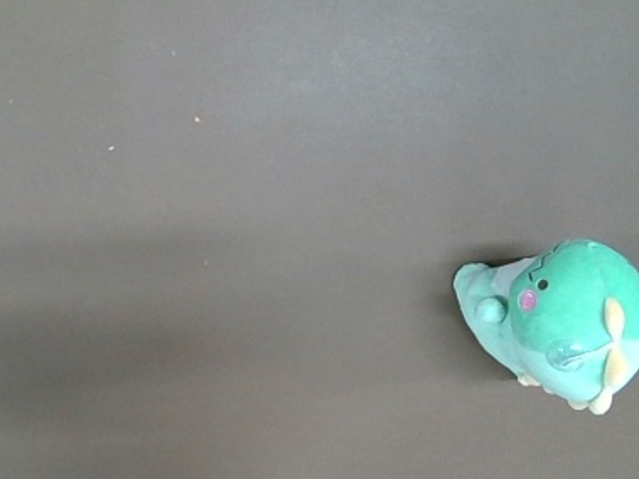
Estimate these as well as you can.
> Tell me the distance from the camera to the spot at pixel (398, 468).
675 millimetres
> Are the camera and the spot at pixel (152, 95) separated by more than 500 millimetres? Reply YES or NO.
YES
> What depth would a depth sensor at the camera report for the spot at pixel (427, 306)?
650 millimetres
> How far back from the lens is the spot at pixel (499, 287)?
571 millimetres
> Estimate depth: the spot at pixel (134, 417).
636 millimetres
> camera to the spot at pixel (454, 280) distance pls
643 millimetres
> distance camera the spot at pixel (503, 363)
616 millimetres
